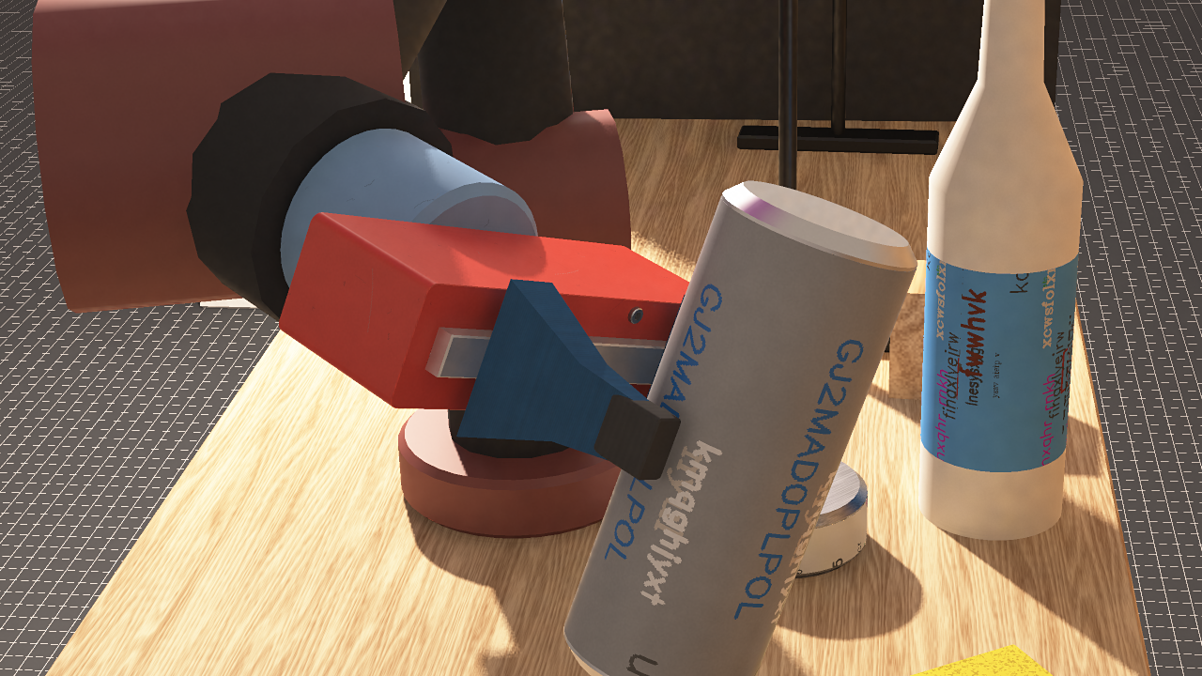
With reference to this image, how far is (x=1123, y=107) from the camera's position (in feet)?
12.174

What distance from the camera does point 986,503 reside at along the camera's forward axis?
42.19 inches

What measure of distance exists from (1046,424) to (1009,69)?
0.186m

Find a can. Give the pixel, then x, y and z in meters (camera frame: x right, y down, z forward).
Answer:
(742,436), at (0.035, 0.024, 0.515)

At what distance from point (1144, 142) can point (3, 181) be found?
1951 mm

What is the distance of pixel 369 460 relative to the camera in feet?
3.894

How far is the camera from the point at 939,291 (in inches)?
41.15

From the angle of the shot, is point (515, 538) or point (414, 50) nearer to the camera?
point (414, 50)

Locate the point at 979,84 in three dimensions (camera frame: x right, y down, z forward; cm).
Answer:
(18.6, -12.5, 101.5)

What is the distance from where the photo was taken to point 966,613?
3.328 ft

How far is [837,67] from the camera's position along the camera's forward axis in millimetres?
1639

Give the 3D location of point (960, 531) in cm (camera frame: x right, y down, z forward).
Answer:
(18.8, 10.2, 108.4)

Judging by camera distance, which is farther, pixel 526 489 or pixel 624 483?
pixel 526 489

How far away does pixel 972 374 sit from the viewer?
1.046m

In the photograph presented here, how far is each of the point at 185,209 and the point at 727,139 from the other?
42.88 inches

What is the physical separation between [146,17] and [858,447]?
24.70 inches

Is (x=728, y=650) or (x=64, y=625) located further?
(x=64, y=625)

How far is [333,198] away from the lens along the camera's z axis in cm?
60.9
